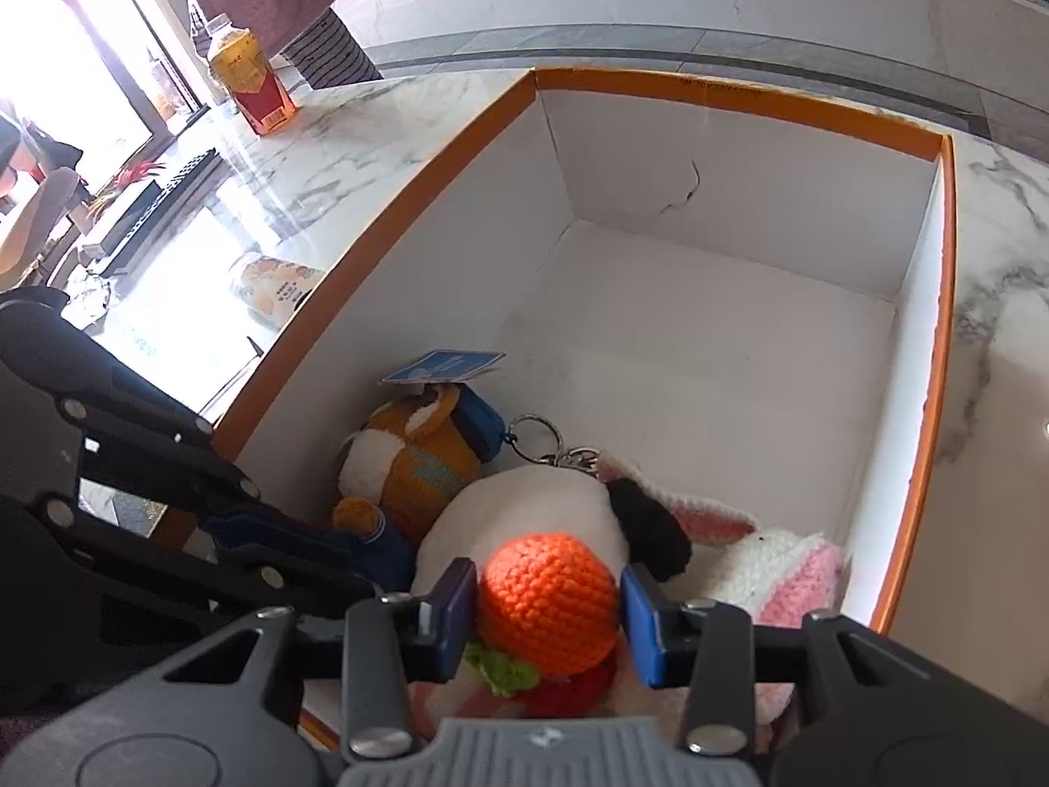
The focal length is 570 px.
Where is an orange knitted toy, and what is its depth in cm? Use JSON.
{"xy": [549, 600], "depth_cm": 12.7}
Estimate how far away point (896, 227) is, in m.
0.233
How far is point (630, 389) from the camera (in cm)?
28.6
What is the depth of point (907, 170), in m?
0.202
